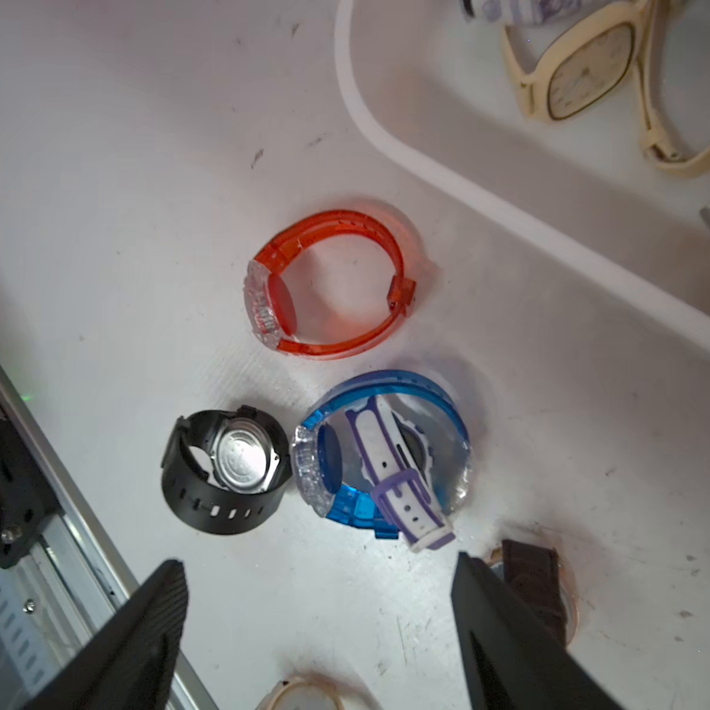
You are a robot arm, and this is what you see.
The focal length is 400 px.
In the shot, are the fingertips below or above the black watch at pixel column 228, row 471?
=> below
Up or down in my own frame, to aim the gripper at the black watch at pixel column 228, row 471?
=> down
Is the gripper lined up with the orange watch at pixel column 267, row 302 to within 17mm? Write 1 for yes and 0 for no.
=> 0
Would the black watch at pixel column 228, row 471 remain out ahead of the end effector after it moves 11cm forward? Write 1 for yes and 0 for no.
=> 0
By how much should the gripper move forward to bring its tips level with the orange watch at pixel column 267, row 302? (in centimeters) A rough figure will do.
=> 11cm
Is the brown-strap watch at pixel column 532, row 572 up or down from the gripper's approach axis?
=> down
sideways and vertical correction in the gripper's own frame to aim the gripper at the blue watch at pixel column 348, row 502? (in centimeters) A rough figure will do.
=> right 1cm / down 4cm
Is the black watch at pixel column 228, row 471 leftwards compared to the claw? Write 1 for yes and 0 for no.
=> 1
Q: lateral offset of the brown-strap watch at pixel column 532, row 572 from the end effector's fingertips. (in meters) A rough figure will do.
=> right 0.08m
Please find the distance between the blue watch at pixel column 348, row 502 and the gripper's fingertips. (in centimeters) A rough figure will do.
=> 8cm
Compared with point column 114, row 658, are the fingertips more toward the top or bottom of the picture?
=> top
